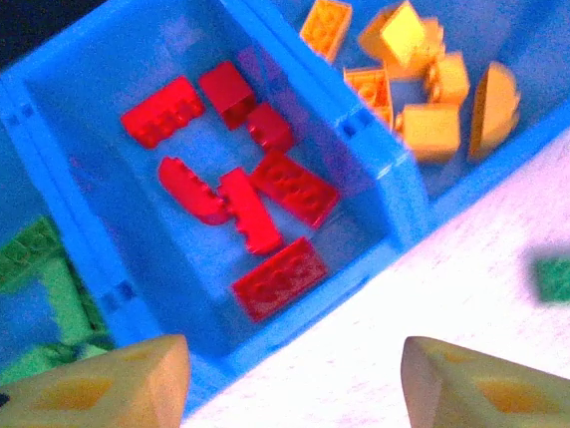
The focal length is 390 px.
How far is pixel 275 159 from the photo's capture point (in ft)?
0.982

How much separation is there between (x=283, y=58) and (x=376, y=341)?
0.201 m

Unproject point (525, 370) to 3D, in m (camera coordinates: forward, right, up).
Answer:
(0.071, 0.044, -0.029)

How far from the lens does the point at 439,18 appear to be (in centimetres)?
30.6

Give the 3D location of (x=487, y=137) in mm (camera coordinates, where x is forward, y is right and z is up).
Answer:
(271, 143, 54)

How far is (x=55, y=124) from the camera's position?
0.246m

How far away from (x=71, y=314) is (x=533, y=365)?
32.5 centimetres

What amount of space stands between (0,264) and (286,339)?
0.796 ft

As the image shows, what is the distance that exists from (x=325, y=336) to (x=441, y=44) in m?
0.241

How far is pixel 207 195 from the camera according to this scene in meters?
0.291

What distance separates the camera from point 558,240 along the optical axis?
0.277 m

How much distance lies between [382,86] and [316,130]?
8.5 centimetres

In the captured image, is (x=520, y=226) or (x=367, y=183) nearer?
(x=367, y=183)

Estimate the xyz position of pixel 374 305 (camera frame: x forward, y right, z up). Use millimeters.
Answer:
(285, 66, -67)

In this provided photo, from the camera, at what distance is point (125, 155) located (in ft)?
1.115

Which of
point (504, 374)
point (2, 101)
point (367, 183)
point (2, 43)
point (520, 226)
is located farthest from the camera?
point (2, 43)

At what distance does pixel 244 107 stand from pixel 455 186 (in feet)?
0.573

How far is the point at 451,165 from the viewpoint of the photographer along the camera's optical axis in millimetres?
299

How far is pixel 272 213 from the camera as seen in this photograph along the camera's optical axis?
309 millimetres

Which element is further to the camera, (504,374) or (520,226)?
(520,226)

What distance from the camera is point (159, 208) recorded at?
325mm

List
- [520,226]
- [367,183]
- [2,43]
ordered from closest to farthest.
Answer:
[367,183] → [520,226] → [2,43]

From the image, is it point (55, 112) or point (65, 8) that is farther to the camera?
point (65, 8)
